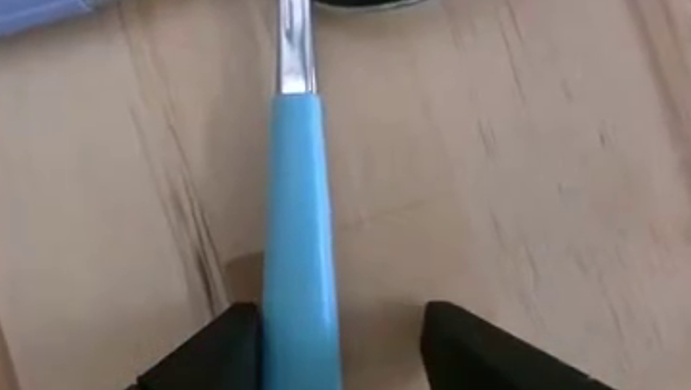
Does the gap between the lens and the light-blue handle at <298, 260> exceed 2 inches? Yes
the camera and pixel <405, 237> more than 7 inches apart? No
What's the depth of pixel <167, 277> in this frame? 4.2 inches
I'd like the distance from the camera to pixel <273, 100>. 4.0 inches
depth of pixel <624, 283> 4.2 inches
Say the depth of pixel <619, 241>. 4.2 inches
